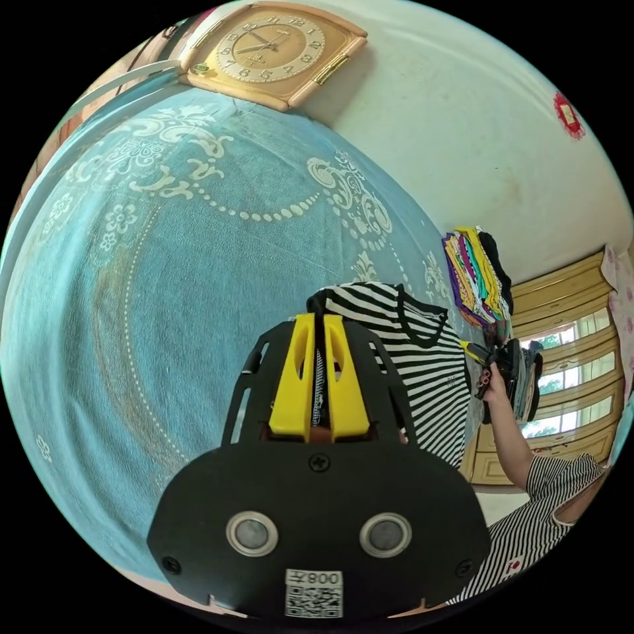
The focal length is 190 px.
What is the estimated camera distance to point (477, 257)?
2.124 ft

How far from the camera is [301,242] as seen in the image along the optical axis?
25.9cm

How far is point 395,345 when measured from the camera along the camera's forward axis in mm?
339

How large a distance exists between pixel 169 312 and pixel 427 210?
1.131 m

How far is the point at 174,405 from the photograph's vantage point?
12.6cm

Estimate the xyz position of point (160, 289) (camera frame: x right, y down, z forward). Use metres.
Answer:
(-0.154, -0.031, 0.140)

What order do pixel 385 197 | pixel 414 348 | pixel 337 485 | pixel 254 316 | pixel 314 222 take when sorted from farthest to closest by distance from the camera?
1. pixel 385 197
2. pixel 414 348
3. pixel 314 222
4. pixel 254 316
5. pixel 337 485

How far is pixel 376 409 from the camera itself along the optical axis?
0.221ft

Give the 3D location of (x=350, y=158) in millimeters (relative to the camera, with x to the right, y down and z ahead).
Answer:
(99, -514, 445)

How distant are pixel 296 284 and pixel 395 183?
2.487 feet

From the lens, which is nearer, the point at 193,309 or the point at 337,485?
the point at 337,485

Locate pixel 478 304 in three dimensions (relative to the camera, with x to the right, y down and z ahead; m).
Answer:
(0.728, -0.078, 0.656)

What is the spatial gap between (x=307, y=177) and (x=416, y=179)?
26.74 inches

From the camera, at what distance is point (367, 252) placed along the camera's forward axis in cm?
35.7

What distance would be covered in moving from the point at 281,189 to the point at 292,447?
0.337m

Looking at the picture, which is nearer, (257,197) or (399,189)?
(257,197)

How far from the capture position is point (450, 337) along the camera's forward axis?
0.524m

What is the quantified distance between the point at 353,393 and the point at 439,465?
4.4 cm

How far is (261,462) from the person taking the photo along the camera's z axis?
46 millimetres

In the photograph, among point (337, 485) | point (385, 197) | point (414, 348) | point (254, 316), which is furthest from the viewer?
point (385, 197)

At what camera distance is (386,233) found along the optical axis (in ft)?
1.421

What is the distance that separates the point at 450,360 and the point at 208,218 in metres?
0.680
